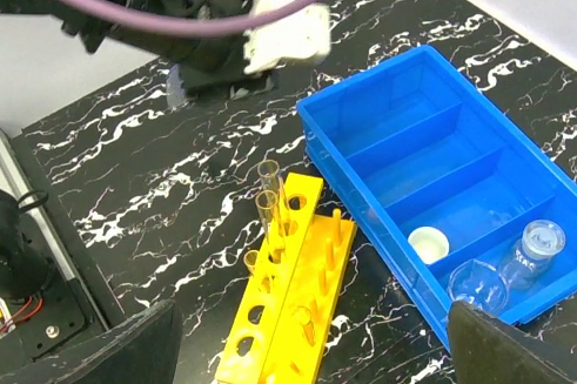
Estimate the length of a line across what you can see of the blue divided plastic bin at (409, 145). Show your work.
True span ≈ 20.6 cm
Opposite edges: (372, 242), (523, 134)
Span in the image = √((523 - 372)² + (242 - 134)²) = 186 px
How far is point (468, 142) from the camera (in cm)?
59.6
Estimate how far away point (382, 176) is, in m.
0.596
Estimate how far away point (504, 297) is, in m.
0.436
